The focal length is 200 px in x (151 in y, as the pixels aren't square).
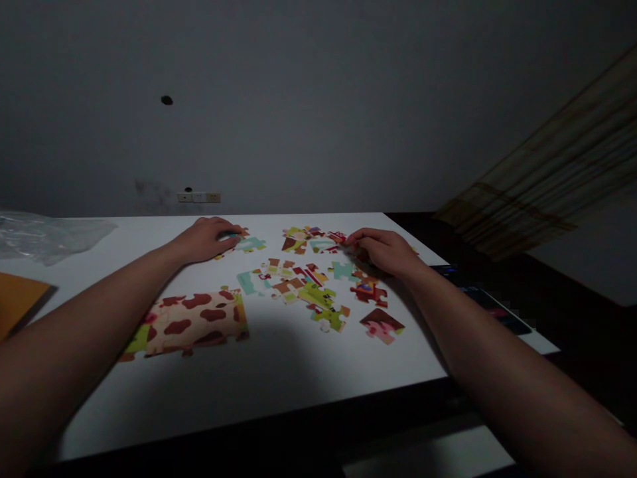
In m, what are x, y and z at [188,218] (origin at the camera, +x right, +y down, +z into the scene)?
(-0.309, -0.064, 0.431)

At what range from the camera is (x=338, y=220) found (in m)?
0.578

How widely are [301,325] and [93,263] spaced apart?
0.367 metres

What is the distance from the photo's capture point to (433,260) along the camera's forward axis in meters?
0.512

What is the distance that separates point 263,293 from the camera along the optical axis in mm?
319

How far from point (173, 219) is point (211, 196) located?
0.866 m

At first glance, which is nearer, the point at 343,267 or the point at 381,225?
the point at 343,267

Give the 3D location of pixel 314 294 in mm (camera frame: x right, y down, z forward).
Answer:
(-9, 118, 344)

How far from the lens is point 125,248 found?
30.7cm

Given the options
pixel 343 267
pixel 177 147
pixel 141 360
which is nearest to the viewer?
pixel 141 360

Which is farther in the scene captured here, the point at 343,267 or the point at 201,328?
the point at 343,267

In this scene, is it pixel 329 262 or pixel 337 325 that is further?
pixel 329 262

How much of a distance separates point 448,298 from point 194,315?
0.350 metres

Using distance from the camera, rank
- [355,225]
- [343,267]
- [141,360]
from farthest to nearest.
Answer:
[355,225], [343,267], [141,360]

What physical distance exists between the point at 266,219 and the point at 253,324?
32.1 centimetres

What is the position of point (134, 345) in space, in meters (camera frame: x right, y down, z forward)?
(-0.220, 0.172, 0.205)

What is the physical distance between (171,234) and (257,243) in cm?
18.9

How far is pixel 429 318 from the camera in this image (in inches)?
13.54

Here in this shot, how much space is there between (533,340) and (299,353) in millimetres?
350

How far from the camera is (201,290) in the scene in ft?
0.943

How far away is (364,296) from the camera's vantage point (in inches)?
14.69

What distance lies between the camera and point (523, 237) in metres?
1.785

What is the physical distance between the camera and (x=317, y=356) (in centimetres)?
26.9
